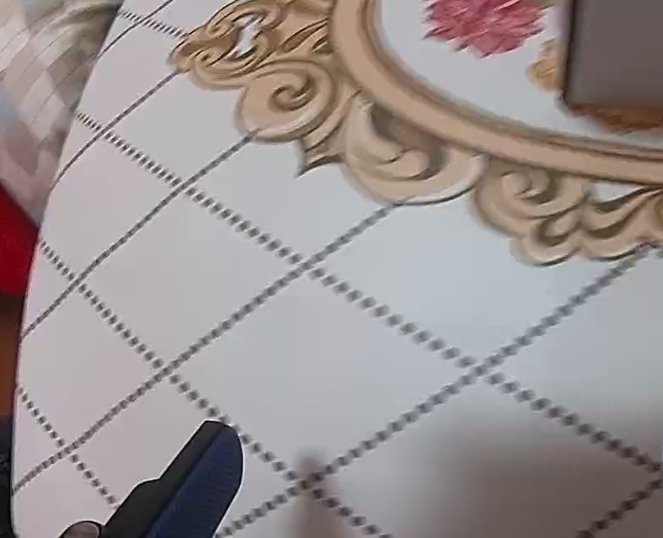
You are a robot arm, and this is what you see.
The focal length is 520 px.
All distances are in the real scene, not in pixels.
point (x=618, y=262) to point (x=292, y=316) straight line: 10.1 centimetres
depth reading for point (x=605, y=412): 12.4 centimetres
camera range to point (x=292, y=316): 16.3 centimetres
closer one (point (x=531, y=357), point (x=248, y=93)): point (x=531, y=357)
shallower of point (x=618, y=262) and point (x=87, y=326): point (x=618, y=262)
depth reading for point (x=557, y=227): 14.2 centimetres
